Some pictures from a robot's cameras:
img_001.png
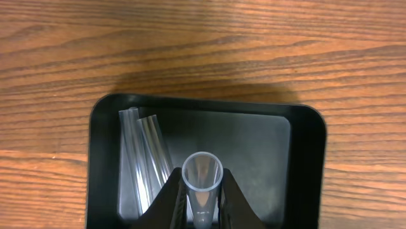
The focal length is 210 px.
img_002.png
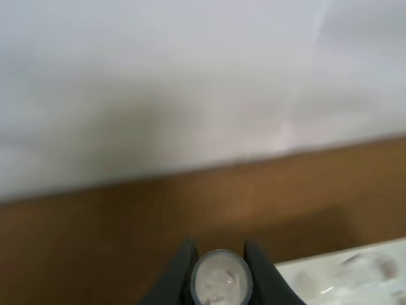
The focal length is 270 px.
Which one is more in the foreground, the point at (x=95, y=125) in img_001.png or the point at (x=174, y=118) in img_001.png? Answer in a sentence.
Between the point at (x=95, y=125) in img_001.png and the point at (x=174, y=118) in img_001.png, the lens is nearest to the point at (x=95, y=125) in img_001.png.

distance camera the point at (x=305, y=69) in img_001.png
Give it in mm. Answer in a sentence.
From the lens, the point at (x=305, y=69) in img_001.png is about 204 mm away.

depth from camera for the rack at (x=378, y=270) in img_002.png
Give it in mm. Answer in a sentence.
Seen from the camera, the rack at (x=378, y=270) in img_002.png lies at a depth of 191 mm.

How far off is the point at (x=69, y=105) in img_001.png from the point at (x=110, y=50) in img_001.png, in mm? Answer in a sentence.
A straight line from the point at (x=110, y=50) in img_001.png to the point at (x=69, y=105) in img_001.png would be 66 mm long.

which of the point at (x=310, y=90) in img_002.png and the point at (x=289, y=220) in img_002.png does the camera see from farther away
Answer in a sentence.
Seen from the camera, of the point at (x=310, y=90) in img_002.png and the point at (x=289, y=220) in img_002.png the further one is the point at (x=289, y=220) in img_002.png.

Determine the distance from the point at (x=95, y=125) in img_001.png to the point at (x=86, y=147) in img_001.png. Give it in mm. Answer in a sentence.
The straight-line distance between the point at (x=95, y=125) in img_001.png and the point at (x=86, y=147) in img_001.png is 53 mm.

